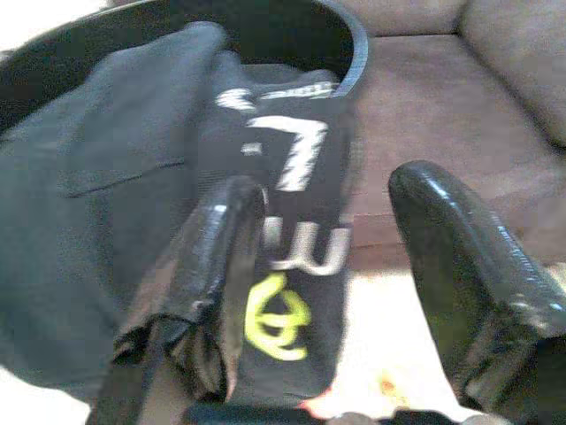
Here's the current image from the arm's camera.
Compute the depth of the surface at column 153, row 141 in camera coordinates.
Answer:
Approximately 15.2 cm.
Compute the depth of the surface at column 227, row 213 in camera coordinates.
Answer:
Approximately 7.3 cm.
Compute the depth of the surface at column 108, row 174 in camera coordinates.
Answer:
Approximately 14.7 cm.
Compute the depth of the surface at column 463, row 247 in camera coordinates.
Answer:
Approximately 6.5 cm.
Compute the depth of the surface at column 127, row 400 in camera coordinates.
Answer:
Approximately 5.7 cm.
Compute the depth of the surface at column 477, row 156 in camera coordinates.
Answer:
Approximately 62.0 cm.
